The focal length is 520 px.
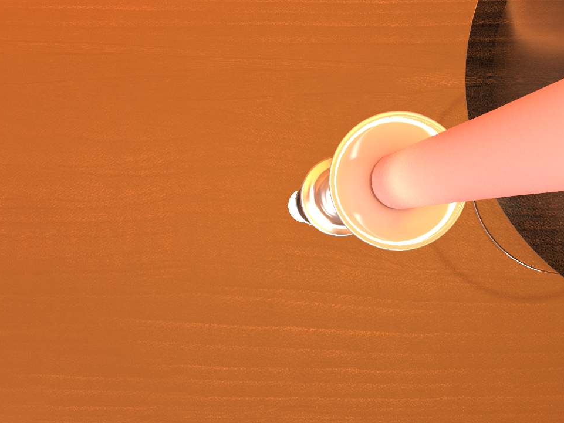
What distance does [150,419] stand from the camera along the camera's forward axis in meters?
0.28

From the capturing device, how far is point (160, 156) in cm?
28

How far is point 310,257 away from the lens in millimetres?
281

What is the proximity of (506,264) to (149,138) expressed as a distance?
21 cm

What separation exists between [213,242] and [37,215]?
0.10 m

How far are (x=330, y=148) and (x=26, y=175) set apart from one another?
0.16 metres

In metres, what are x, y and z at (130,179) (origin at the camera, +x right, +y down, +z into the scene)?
(-0.08, -0.02, 0.28)

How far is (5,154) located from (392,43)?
22 centimetres

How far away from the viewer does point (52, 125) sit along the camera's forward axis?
0.28 m

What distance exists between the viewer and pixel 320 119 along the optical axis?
28 cm

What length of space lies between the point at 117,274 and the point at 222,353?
0.07m

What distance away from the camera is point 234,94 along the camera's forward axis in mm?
282

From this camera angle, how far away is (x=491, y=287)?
283 mm

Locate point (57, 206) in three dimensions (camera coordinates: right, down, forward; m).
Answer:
(-0.12, 0.00, 0.28)

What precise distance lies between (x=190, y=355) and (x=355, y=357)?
9 centimetres

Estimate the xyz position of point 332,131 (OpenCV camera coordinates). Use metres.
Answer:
(0.03, -0.04, 0.28)

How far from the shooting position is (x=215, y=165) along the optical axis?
282 mm

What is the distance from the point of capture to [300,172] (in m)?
0.28
